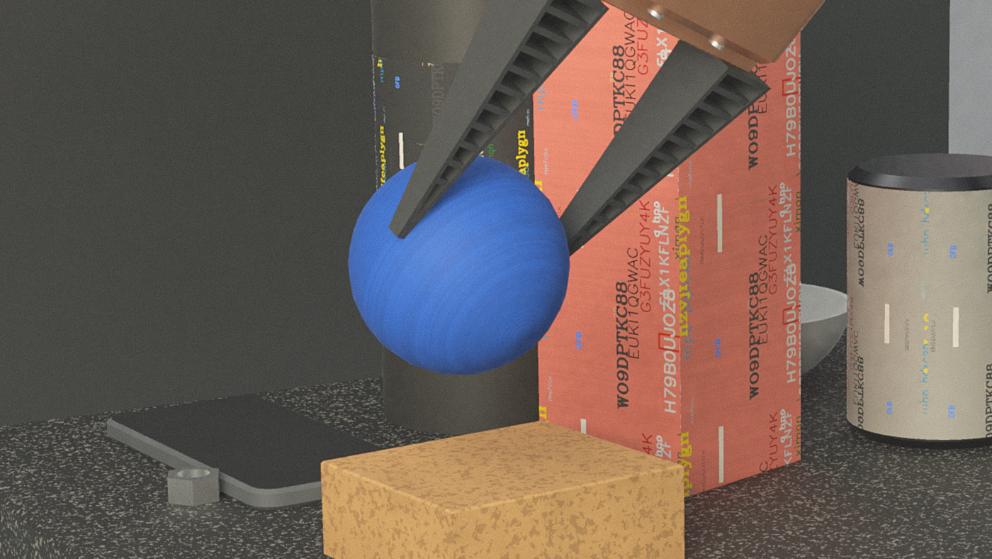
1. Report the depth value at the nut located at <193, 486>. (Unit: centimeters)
103.8cm
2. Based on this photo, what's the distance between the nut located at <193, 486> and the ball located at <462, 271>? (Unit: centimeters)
27.7cm
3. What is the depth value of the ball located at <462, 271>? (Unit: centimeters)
79.4cm
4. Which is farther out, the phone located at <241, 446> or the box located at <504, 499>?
the phone
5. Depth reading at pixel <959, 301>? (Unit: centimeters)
108.4cm
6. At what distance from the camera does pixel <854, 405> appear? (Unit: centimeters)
111.9cm
